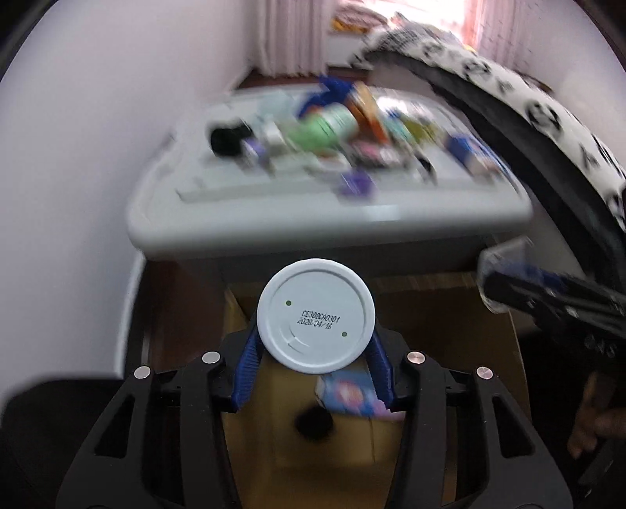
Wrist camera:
how wide the pale plastic lid at pixel column 316, row 315 is?
[A] 16.4 centimeters
[B] 8.8 centimeters
[C] 4.8 centimeters
C
What distance separates the pale plastic lid at pixel column 316, row 315 from the camera?
[A] 1.0 centimeters
[B] 2.1 centimeters
[C] 4.4 centimeters
[D] 9.4 centimeters
D
